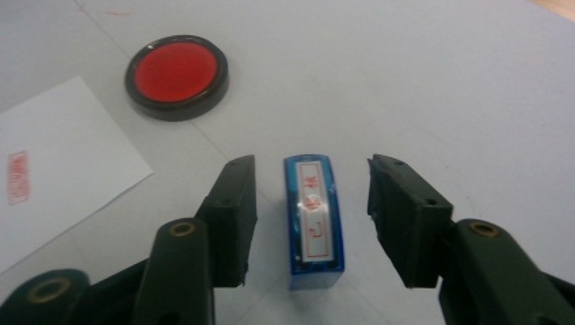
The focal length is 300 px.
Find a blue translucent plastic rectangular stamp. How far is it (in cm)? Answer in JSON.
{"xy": [316, 240], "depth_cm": 10.4}
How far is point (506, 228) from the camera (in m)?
0.165
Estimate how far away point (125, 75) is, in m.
0.197
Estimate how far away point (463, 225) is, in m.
0.067
